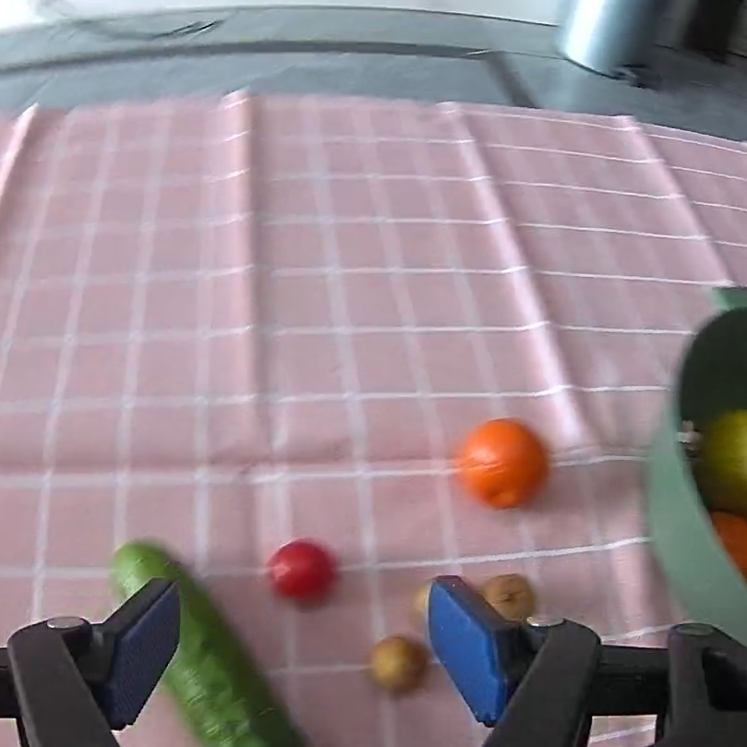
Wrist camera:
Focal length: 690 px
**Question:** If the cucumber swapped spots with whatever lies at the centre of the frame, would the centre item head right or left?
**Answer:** Left.

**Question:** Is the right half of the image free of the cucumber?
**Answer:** Yes.

